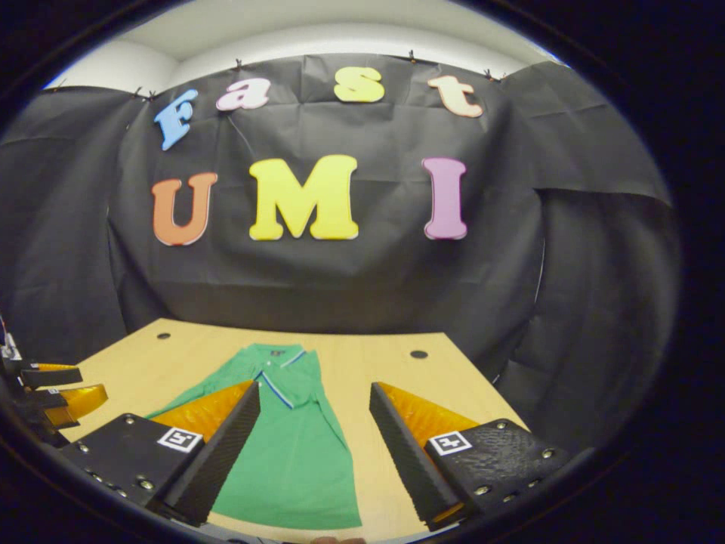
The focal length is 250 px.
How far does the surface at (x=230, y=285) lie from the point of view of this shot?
It's roughly 0.733 metres from the lens.
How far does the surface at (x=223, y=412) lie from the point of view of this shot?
It's roughly 0.087 metres from the lens.
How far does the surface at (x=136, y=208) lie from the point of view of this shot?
It's roughly 0.619 metres from the lens.
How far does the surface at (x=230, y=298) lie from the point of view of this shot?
It's roughly 0.743 metres from the lens.
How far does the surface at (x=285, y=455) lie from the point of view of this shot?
It's roughly 0.274 metres from the lens.
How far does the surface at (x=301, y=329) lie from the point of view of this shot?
It's roughly 0.786 metres from the lens.
